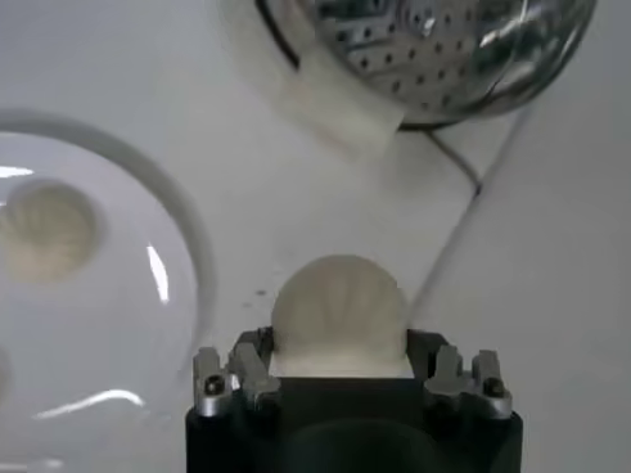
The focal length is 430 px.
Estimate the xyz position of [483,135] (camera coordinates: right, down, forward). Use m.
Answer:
(0.240, -0.144, 0.606)

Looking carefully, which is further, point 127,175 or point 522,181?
point 522,181

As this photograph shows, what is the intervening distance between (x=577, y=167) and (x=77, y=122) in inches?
24.34

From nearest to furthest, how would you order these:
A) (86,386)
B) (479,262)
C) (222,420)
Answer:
(222,420)
(86,386)
(479,262)

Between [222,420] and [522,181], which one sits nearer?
[222,420]

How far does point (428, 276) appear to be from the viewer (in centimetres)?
58.5

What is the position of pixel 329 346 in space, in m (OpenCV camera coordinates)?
(0.008, 0.059, 0.230)

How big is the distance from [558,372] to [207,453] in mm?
634

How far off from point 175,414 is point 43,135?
12.46 inches

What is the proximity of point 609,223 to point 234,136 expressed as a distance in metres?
0.543

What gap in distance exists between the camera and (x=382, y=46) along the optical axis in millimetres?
377

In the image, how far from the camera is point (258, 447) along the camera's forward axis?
128mm

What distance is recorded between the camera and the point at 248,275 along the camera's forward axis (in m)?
0.490

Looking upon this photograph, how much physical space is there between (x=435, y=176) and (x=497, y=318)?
0.678ft

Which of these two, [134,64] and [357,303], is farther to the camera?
[134,64]

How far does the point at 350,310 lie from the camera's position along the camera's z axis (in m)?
0.232

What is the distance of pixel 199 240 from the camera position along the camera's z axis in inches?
18.33

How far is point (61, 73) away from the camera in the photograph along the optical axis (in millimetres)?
404

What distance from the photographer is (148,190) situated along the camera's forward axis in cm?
43.3

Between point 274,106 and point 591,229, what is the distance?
476 millimetres

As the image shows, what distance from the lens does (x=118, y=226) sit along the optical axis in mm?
426

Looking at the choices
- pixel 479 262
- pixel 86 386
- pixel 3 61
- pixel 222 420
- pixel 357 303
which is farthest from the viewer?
pixel 479 262

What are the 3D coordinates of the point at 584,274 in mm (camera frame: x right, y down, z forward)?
(387, 55, 606)
